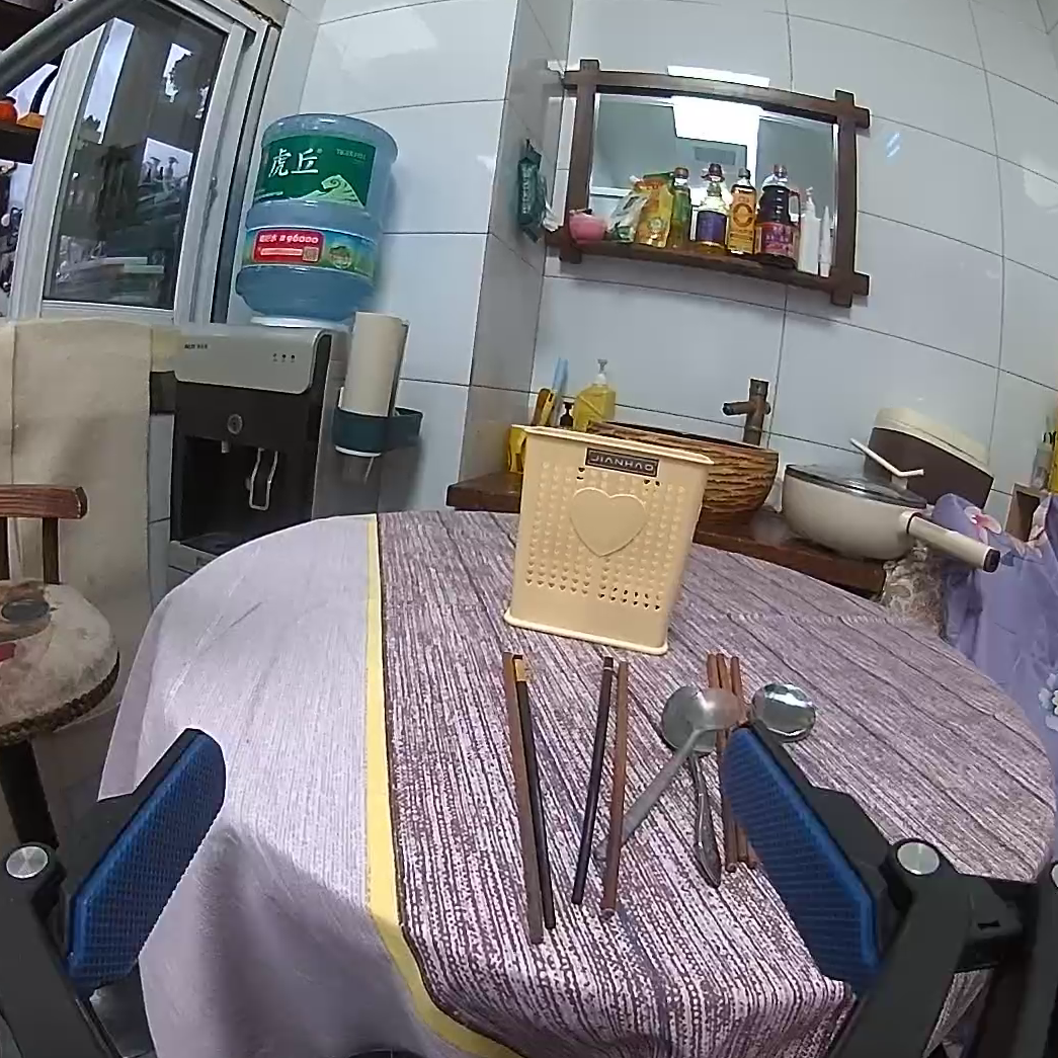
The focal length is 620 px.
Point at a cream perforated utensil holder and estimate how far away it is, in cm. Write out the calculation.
Location: (609, 510)
Opposite edges: (519, 522), (687, 556)
Apparent span = √((687 - 519)² + (556 - 522)²) = 171 px
Actual span ≈ 12.9 cm
Depth = focal length × actual span / apparent span = 620 × 12.9 / 171 = 46.8 cm
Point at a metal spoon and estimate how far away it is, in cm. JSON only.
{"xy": [700, 712], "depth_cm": 33.8}
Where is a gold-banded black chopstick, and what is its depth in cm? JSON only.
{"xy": [603, 703], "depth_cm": 37.0}
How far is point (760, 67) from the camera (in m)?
1.076
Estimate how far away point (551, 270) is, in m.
1.398
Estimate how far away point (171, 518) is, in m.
1.076
